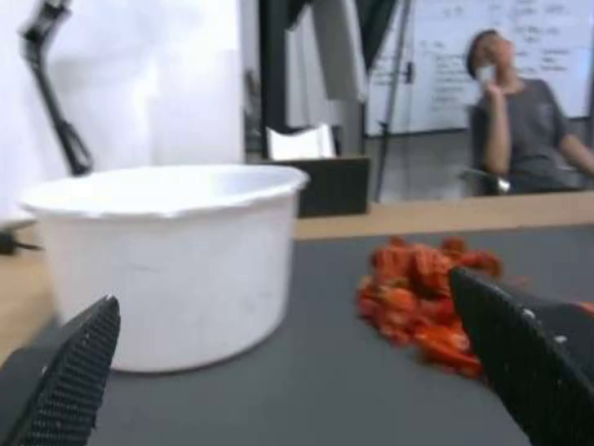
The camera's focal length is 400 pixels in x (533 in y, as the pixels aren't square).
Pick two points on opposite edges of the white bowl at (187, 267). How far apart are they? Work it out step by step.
Actual size ≈ 16.9 cm
Edge pixels: (49, 272), (290, 265)
Size in pixels = √((290 - 49)² + (272 - 265)²) = 241 px
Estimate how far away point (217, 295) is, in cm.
25.3
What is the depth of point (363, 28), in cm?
127.9
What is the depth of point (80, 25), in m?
0.723
